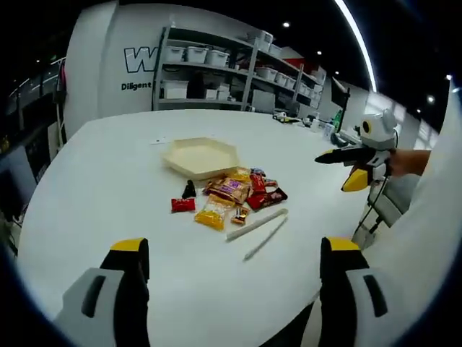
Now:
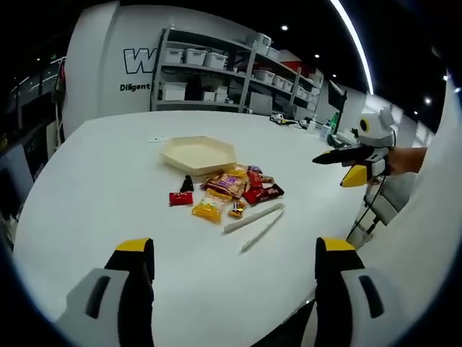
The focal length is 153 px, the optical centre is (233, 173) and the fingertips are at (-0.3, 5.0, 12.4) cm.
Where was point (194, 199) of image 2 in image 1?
[196, 206]
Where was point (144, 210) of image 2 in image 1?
[146, 216]
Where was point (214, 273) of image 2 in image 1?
[217, 281]
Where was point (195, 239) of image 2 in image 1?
[198, 247]
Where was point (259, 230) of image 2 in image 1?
[262, 238]
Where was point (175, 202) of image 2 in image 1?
[177, 208]
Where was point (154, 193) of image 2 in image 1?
[155, 199]
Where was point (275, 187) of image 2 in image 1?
[278, 191]
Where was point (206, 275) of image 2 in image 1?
[208, 283]
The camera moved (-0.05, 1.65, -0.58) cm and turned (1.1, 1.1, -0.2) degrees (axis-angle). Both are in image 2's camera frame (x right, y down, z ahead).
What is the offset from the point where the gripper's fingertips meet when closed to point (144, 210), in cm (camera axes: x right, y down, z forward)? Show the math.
Same point in image 1: (146, 216)
Lens distortion: too large to triangulate
Depth ~ 23.3 cm
Right of the camera ~ -15.8 cm
Down from the camera ~ 6.4 cm
From the fingertips = (right, down, depth) - fingertips = (-15.8, 6.4, 23.3) - (-0.3, 5.0, 12.4) = (-15.5, 1.4, 10.9) cm
If I closed now, would that point be between the fingertips? no
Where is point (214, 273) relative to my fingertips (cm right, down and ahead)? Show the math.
Same point in image 1: (217, 281)
Lens distortion: too large to triangulate
Depth ~ 17.1 cm
Right of the camera ~ -2.6 cm
Down from the camera ~ 13.3 cm
From the fingertips = (right, down, depth) - fingertips = (-2.6, 13.3, 17.1) - (-0.3, 5.0, 12.4) = (-2.3, 8.3, 4.7) cm
If I closed now, would that point be between the fingertips? no
